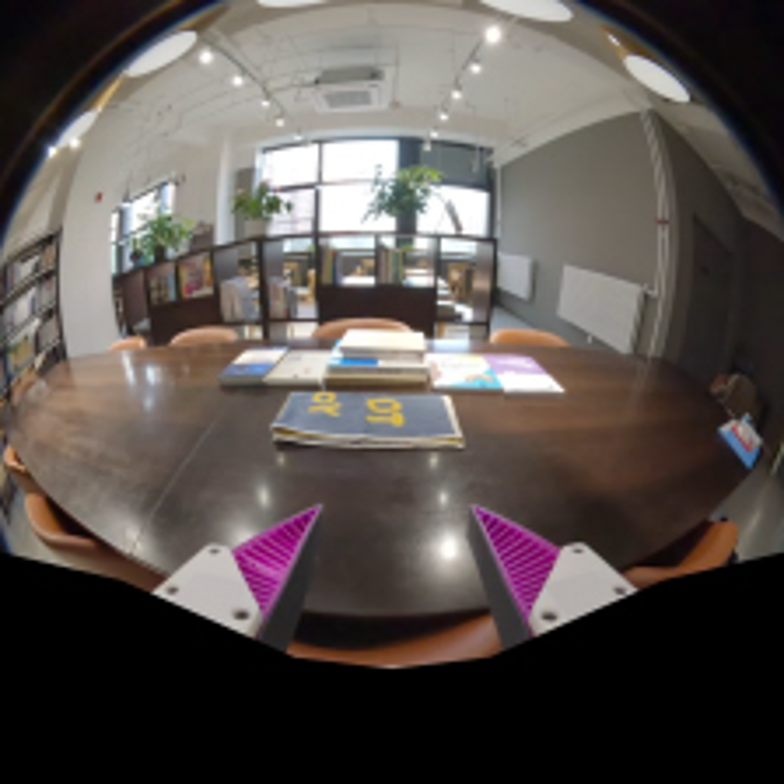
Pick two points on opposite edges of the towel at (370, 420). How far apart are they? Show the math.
Physical size ≈ 36.3 cm
Endpoints: (274, 420), (456, 420)
Size in pixels = 456 - 274 = 182 px
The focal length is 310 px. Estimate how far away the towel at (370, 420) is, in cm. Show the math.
Distance from the camera = focal length × physical size / size in pixels = 310 × 36.3 / 182 = 61.8 cm
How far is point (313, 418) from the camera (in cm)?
59.3
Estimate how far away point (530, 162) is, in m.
3.502
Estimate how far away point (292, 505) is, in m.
0.415
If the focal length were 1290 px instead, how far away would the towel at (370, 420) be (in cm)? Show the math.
Distance from the camera = focal length × physical size / size in pixels = 1290 × 36.3 / 182 = 257.3 cm
